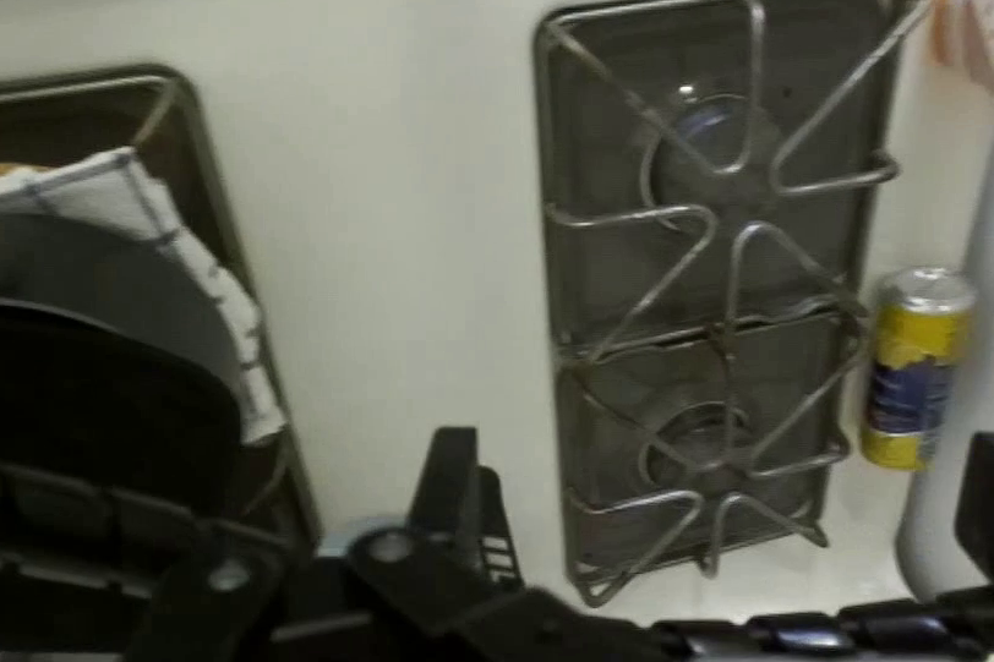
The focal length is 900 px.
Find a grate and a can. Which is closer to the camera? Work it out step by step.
Grate: pixel (715, 92), depth ≈ 50.2 cm
Can: pixel (927, 294), depth ≈ 58.5 cm
Depths: 50.2 < 58.5
Answer: grate
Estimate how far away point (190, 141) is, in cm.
43.5
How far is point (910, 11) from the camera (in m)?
0.501
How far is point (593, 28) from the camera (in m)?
0.465
